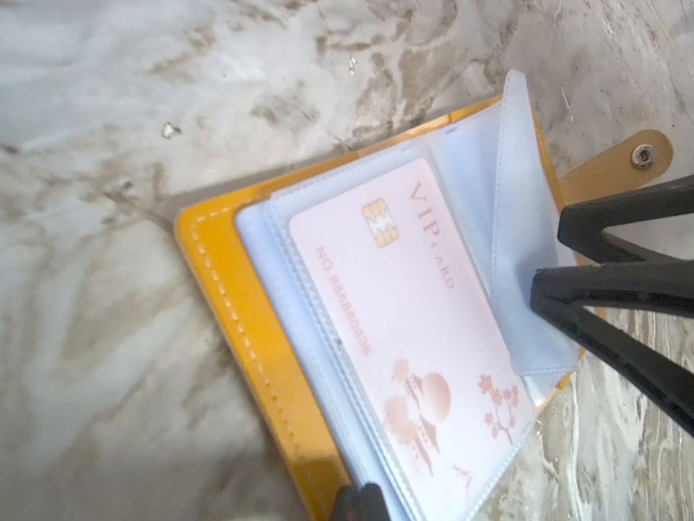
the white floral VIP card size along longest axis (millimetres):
85
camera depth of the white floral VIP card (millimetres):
108
